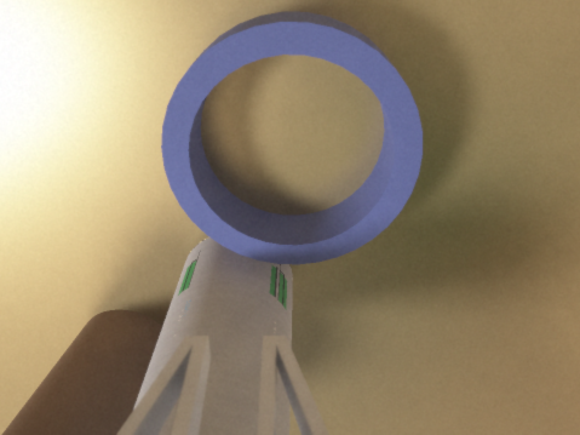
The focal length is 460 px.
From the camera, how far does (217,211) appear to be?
185 mm

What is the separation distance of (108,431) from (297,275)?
0.11 meters

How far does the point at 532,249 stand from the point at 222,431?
0.548 feet

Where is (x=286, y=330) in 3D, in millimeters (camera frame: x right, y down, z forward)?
(-1, 44, 180)

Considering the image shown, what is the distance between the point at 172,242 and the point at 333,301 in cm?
8.6

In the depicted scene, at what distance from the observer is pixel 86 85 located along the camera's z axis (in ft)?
0.59

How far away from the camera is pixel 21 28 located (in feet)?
0.56

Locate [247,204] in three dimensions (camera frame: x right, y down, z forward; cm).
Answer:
(-1.9, -0.6, 20.7)

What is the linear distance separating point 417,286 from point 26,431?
180 mm

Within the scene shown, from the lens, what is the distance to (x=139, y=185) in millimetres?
204

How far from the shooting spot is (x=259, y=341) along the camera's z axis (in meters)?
0.16

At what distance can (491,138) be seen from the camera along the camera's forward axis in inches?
7.46

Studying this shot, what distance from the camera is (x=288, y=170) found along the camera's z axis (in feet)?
0.65

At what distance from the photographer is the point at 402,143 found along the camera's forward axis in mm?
166
